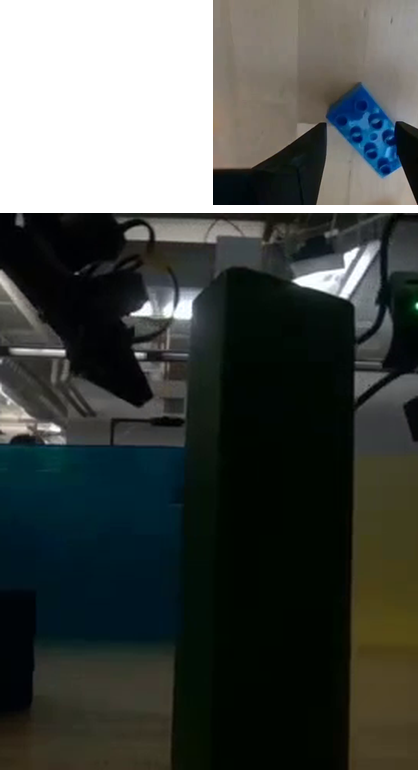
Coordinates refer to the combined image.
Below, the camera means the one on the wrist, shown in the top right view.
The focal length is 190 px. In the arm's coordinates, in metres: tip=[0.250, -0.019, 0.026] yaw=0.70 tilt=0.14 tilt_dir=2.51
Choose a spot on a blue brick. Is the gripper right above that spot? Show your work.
Blue brick: at (372, 144)
Spot straight below the gripper: (358, 126)
Offset right in the image ≈ 0.010 m
Offset up in the image ≈ -0.013 m
Image right, in the arm's axes = (cos(yaw), sin(yaw)) = (cos(0.70), sin(0.70)) = (0.765, 0.644)
Image up, in the arm's axes = (-sin(yaw), cos(yaw)) = (-0.644, 0.765)
Move = offset right * image right + offset up * image up = 0.010 * (0.765, 0.644) + (-0.013) * (-0.644, 0.765) = (0.016, -0.004) m
New position = tip + move = (0.250, -0.019) + (0.016, -0.004) = (0.266, -0.023) m
Length of the move = sqrt(0.016^2 + (-0.004)^2) = 0.016 m
Lined up (within 0.02 m)? 0.016 < 0.02, so yes
